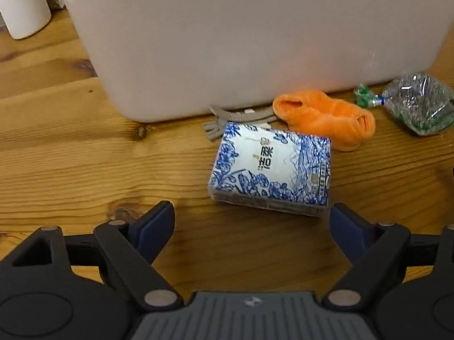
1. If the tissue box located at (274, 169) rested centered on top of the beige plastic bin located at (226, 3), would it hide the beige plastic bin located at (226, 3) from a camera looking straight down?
No
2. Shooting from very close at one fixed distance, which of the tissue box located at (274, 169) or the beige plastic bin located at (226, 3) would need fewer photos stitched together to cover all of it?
The tissue box
